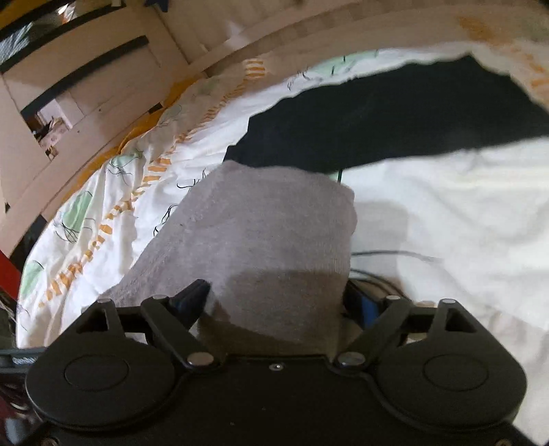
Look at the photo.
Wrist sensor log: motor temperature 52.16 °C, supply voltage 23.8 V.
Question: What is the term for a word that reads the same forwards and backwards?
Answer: A palindrome

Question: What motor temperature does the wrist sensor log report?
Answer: 52.16 °C

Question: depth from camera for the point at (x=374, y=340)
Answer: About 0.064 m.

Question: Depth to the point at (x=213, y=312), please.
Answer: About 0.116 m.

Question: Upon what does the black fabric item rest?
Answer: The black fabric item rests on a white patterned sheet.

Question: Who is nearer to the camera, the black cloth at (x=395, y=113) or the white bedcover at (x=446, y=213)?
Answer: The white bedcover.

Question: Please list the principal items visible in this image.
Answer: Greyish-brown cloth, black fabric, white patterned sheet, black gripper

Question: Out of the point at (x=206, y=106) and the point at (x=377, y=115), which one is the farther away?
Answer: The point at (x=206, y=106).

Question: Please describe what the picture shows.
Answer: A black gripper is positioned at a bunched-up greyish-brown cloth on a white patterned sheet, with a black fabric item lying behind it.

